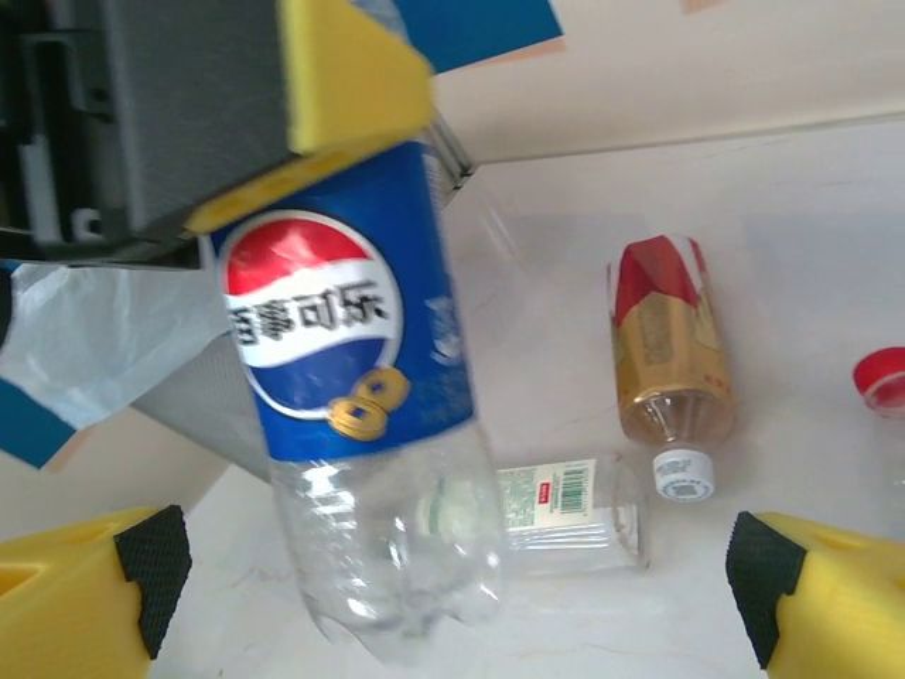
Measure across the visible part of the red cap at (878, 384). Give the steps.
Physical size ≈ 2.8 cm
Edges: (878, 351), (878, 408)
Size in the image = 408 - 351 = 57 px
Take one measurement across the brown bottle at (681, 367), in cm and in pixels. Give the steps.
Physical size ≈ 6.2 cm
Edges: (616, 378), (723, 360)
Size in the image = sqrt((723 - 616)^2 + (378 - 360)^2) = 109 px
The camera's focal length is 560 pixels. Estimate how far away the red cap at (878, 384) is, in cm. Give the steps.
Distance = focal length * physical size / size in the image = 560 * 2.8 / 57 = 27.5 cm
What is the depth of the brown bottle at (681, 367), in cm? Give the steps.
Distance = focal length * physical size / size in the image = 560 * 6.2 / 109 = 31.9 cm
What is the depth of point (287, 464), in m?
0.148
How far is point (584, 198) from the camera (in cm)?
59.3
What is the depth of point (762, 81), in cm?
49.7
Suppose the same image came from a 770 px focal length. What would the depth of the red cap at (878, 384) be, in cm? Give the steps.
Distance = focal length * physical size / size in the image = 770 * 2.8 / 57 = 37.8 cm
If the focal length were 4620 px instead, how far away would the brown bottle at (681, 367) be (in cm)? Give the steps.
Distance = focal length * physical size / size in the image = 4620 * 6.2 / 109 = 262.8 cm
